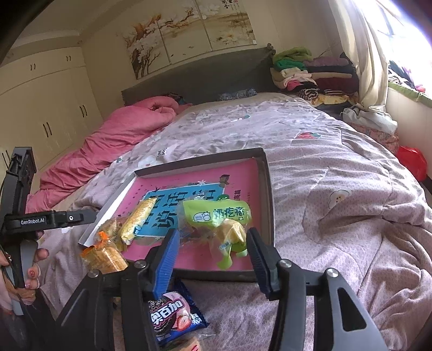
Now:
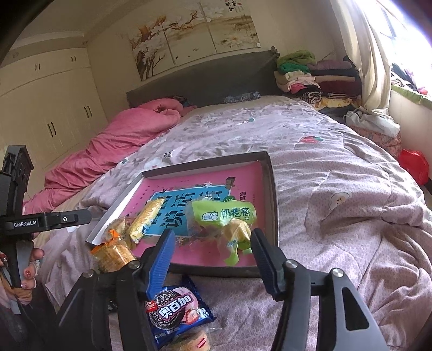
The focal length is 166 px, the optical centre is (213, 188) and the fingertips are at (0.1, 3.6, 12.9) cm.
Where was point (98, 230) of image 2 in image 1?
[90, 231]
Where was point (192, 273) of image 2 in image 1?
[184, 277]
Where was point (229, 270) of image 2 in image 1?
[222, 274]
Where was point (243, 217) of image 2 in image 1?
[237, 217]
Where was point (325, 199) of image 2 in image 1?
[324, 197]
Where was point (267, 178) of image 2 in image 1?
[263, 176]
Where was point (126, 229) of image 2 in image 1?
[117, 230]
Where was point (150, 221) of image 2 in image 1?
[142, 222]
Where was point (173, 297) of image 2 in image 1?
[164, 302]
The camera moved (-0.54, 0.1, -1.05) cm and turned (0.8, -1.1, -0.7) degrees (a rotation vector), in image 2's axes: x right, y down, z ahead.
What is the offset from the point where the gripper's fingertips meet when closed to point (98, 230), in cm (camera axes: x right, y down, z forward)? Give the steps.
In image 1: (90, 231)
Lens distortion: too large to triangulate
Depth ≈ 25.0 cm
Right of the camera ≈ -21.6 cm
Down from the camera ≈ 7.8 cm
From the fingertips = (right, down, depth) − fingertips = (-21.6, 7.8, 25.0) − (0.1, 3.6, 12.9) = (-21.7, 4.2, 12.1) cm
Would the fingertips close on that exact spot? no
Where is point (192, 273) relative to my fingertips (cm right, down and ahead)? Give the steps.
In image 1: (184, 277)
Lens distortion: too large to triangulate
Depth ≈ 15.8 cm
Right of the camera ≈ -2.3 cm
Down from the camera ≈ 9.0 cm
From the fingertips = (right, down, depth) − fingertips = (-2.3, 9.0, 15.8) − (0.1, 3.6, 12.9) = (-2.4, 5.4, 2.9) cm
Would the fingertips close on that exact spot? no
